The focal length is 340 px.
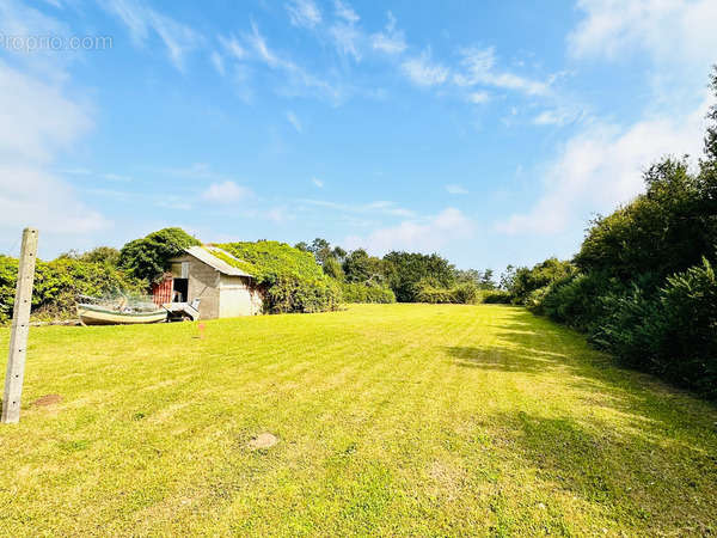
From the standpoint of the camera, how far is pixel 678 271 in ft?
32.4

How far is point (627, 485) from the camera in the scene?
292 centimetres

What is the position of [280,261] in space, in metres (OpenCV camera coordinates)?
(-5.24, -0.52, 23.96)

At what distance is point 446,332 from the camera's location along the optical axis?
13577mm

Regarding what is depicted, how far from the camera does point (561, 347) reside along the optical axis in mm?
10616

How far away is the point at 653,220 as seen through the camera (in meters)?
11.5

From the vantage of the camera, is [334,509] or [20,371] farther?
[20,371]

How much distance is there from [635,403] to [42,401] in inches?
350

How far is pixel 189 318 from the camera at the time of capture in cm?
1761

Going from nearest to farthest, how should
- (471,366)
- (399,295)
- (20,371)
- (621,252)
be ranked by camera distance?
(20,371) → (471,366) → (621,252) → (399,295)

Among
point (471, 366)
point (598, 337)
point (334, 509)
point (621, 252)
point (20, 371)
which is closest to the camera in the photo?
point (334, 509)

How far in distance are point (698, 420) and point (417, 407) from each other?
12.8 feet

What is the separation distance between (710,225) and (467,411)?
9.90 metres

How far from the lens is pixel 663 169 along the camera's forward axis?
47.4 ft

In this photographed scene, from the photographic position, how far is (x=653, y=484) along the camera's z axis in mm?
2932

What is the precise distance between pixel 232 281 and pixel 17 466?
16677 millimetres

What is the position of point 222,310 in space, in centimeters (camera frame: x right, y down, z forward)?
(-709, 220, 1874)

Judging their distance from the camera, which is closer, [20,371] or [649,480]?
[649,480]

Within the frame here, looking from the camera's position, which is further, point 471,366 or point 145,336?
point 145,336

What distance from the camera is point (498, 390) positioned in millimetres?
5839

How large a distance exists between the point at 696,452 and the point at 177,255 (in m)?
21.1

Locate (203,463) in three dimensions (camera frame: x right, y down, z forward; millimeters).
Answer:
(-1490, 1901, 3461)

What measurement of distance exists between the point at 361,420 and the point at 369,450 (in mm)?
837
